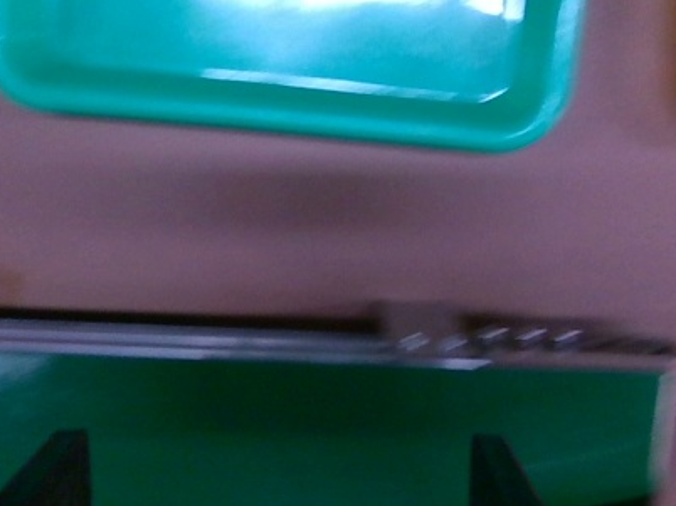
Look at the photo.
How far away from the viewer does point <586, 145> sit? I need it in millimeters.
Roughly 298 millimeters.
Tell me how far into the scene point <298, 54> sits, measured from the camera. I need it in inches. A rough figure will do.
Roughly 11 inches.
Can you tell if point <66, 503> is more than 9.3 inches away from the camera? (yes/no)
No.
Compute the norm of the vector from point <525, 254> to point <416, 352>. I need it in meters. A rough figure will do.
Roughly 0.09 meters.
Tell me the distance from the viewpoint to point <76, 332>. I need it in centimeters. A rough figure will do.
Roughly 26 centimeters.
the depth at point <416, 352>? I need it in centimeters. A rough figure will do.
Roughly 25 centimeters.
